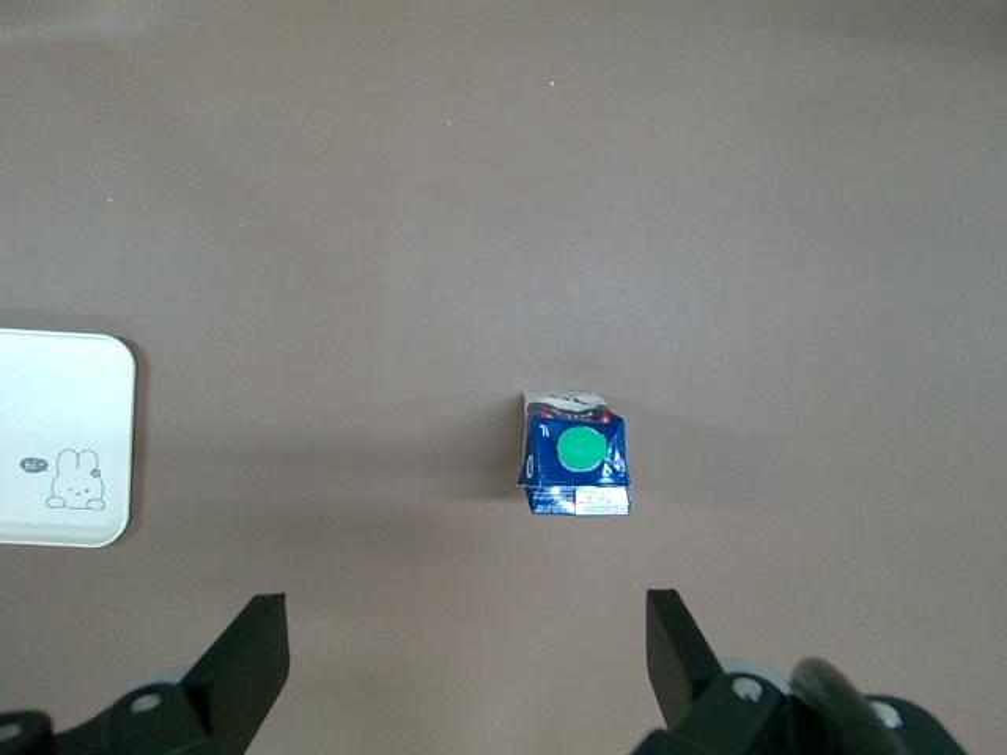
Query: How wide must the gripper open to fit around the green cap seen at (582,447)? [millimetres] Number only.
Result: 35
